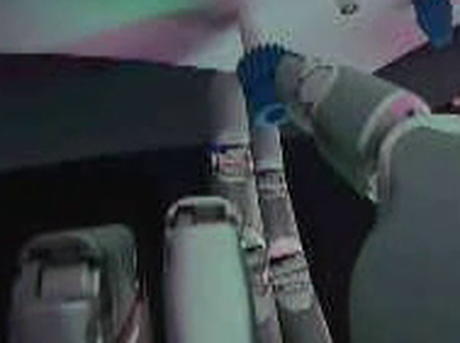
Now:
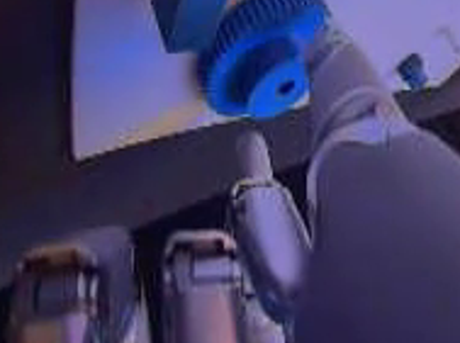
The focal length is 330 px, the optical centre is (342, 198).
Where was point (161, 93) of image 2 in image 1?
out of view
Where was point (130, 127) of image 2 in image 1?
out of view
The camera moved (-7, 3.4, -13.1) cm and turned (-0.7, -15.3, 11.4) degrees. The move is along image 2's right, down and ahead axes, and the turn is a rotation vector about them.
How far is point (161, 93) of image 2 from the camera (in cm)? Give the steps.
Same point in image 1: out of view, so can't triangulate
Depth ≈ 12.0 cm
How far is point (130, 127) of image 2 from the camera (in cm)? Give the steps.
Same point in image 1: out of view, so can't triangulate
Depth ≈ 12.3 cm
